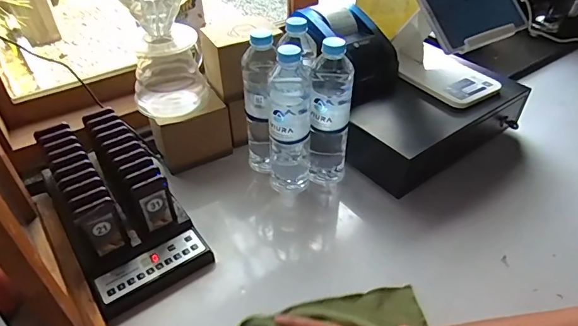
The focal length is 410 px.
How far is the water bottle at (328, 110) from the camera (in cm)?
62.4
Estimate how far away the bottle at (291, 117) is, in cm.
61.1
